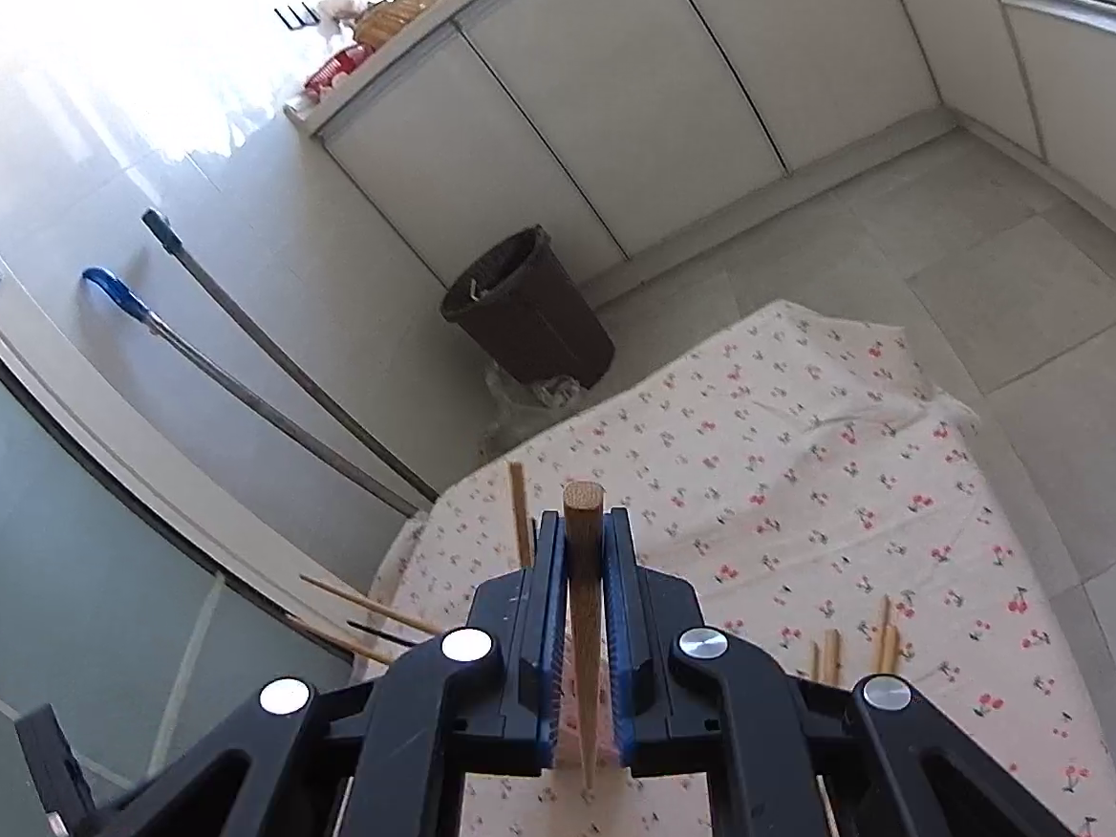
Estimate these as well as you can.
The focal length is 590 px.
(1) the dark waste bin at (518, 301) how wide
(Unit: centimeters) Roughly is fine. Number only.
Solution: 21
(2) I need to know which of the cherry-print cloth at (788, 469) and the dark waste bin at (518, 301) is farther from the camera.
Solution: dark waste bin
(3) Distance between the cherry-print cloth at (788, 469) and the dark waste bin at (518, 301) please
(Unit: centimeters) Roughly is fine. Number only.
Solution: 71
